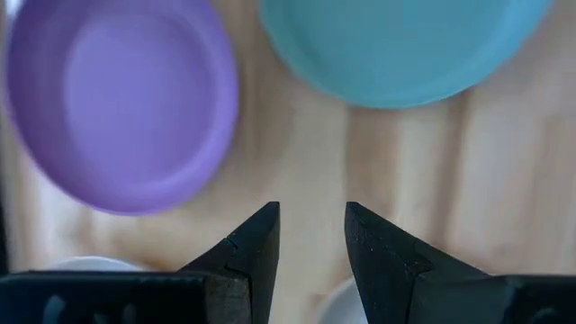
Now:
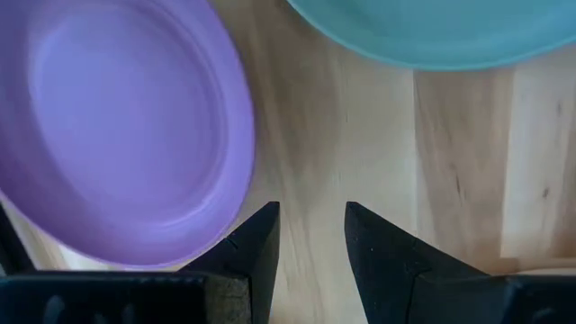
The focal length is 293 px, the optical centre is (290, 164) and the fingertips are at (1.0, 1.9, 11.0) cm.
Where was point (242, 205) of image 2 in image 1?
[211, 178]
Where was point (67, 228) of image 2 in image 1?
[67, 176]
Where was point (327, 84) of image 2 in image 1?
[288, 103]
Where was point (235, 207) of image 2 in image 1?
[205, 176]
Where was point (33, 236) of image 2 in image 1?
[18, 170]
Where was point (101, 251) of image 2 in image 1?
[90, 198]
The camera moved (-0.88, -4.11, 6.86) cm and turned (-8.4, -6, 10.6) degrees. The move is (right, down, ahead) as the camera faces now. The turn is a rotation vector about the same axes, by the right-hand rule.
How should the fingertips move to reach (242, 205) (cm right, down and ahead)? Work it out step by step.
Same point in image 1: (211, 178)
Lens distortion: small
With the camera's turn undone = (211, 178) rotated by (8.4, 6, -10.6) degrees = (243, 147)
Parallax in y = 147 - 205 = -58 px
Pixels from centre = 147 - 164 = -17 px
Depth = (focal length * move down - pixels from centre * move ahead) / parallax = (293 * (-4.11) - (-17) * 6.86) / (-58) = (-1204.23 - (-116.62)) / (-58) = -1087.61 / (-58) = 18.8 cm
Right of the camera = (x - centre x) * depth / focal length = (242 - 290) * 18.8 / 293 = -3.1 cm
Down from the camera = (y - centre y) * depth / focal length = (205 - 164) * 18.8 / 293 = 2.6 cm
From the fingertips = (right, down, depth) - fingertips = (-3.1, 2.6, 18.8) - (1.0, 1.9, 11.0) = (-4.1, 0.7, 7.8) cm
Between the fingers? no
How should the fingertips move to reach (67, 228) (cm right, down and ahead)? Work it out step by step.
Same point in image 1: (67, 176)
Lens distortion: small
With the camera's turn undone = (67, 176) rotated by (8.4, 6, -10.6) degrees = (114, 169)
Parallax in y = 169 - 228 = -59 px
Pixels from centre = 169 - 164 = 5 px
Depth = (focal length * move down - pixels from centre * move ahead) / parallax = (293 * (-4.11) - 5 * 6.86) / (-59) = (-1204.23 - 34.3) / (-59) = -1238.53 / (-59) = 21.0 cm
Right of the camera ≈ -16.3 cm
Down from the camera ≈ 4.6 cm
From the fingertips = (right, down, depth) - fingertips = (-16.3, 4.6, 21.0) - (1.0, 1.9, 11.0) = (-17.3, 2.7, 10.0) cm
Between the fingers? no
